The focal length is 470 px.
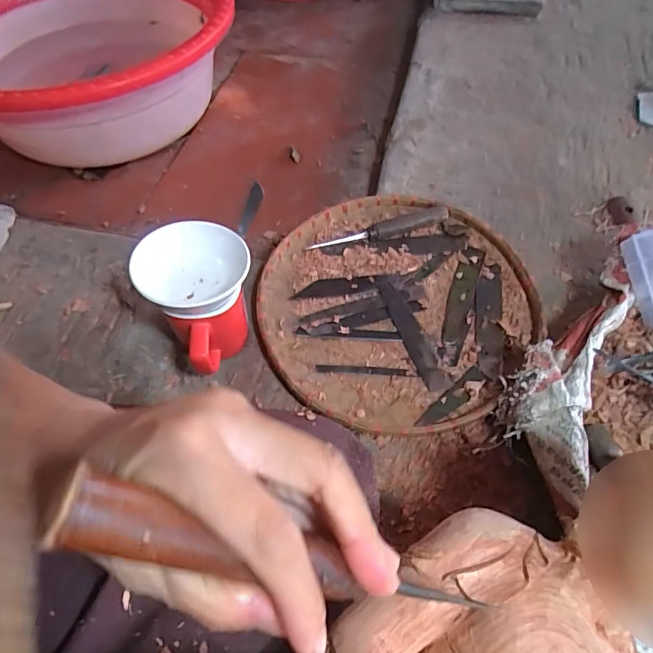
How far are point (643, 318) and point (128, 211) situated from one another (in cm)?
65.0

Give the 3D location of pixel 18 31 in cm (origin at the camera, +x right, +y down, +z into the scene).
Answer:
(-56.1, -53.7, 84.8)

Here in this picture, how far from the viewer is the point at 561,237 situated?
546 millimetres

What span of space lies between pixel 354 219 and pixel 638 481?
16.16 inches

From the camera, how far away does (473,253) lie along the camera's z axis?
536 mm

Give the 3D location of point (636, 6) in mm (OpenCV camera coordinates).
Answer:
(509, -526, 773)

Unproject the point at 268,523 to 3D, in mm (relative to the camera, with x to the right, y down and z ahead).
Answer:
(-17, 57, 135)

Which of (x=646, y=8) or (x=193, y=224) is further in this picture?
(x=646, y=8)

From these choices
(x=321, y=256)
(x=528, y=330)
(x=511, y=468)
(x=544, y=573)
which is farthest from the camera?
(x=321, y=256)

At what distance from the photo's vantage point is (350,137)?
730mm

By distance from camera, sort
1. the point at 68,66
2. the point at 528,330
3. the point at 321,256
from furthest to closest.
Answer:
1. the point at 68,66
2. the point at 321,256
3. the point at 528,330

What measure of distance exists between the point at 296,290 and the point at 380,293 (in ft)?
0.305

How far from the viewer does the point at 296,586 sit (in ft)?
0.449

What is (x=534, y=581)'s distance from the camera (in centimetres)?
21.3

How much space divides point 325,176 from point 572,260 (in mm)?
351

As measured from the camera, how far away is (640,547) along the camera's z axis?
0.217 metres

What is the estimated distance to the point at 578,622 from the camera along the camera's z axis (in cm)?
20.7

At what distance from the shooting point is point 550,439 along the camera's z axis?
35.7 centimetres

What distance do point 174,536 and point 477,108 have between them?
70.2cm

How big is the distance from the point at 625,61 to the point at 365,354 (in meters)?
0.622

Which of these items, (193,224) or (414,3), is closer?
(193,224)

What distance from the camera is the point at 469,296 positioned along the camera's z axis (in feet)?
1.662

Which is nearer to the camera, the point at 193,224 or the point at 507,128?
the point at 193,224
